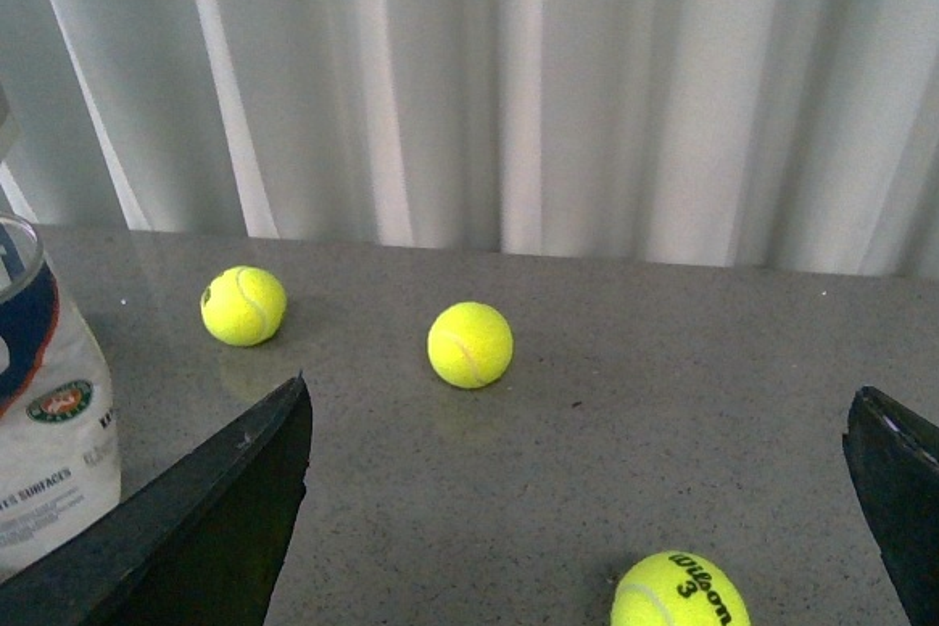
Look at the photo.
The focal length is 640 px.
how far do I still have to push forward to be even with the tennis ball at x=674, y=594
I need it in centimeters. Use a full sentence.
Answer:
Only counting the approach direction, the tennis ball at x=674, y=594 is forward of the fingertip plane by 11.1 centimeters.
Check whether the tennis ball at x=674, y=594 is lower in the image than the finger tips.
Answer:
Yes.
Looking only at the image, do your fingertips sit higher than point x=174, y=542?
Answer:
Yes.
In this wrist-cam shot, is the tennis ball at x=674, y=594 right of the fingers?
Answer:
yes
